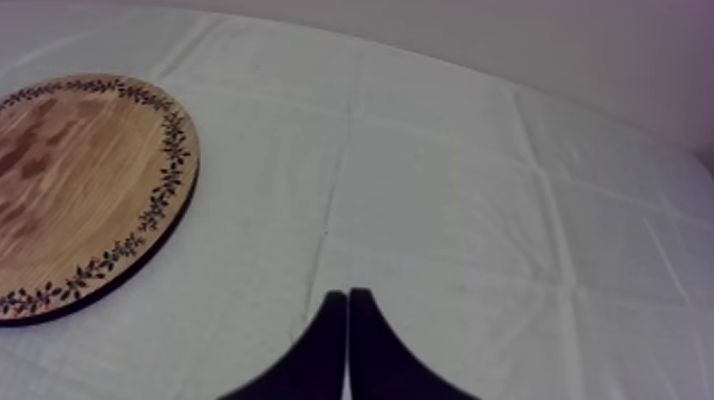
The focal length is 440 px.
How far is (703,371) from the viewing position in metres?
0.31

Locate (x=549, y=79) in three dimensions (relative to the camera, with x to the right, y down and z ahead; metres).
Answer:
(0.296, -0.186, 0.606)

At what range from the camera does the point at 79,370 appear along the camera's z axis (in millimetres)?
218

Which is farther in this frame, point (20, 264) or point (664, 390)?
point (664, 390)

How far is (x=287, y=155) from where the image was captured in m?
0.40

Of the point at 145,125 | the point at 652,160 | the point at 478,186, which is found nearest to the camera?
the point at 145,125

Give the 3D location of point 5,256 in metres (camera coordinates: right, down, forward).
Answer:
(-0.267, 0.042, 0.247)

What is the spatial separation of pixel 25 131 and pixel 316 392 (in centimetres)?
44.1

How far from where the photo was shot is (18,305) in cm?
22.4

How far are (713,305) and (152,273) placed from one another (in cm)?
58.7

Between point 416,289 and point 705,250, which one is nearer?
point 416,289

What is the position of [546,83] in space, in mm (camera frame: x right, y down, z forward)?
(292, -181, 609)

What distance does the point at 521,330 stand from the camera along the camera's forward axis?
1.036 ft

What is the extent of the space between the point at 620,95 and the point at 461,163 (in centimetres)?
37.7

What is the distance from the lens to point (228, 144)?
0.39 metres

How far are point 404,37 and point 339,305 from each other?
56.0 cm

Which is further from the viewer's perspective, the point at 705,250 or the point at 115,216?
the point at 705,250

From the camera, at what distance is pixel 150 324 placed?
254 mm

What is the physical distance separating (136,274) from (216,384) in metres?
0.10

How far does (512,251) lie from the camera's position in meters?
0.38

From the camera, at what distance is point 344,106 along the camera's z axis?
47.3cm

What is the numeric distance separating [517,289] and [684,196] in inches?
16.39

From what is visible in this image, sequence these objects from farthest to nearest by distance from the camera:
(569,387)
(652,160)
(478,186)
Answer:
1. (652,160)
2. (478,186)
3. (569,387)
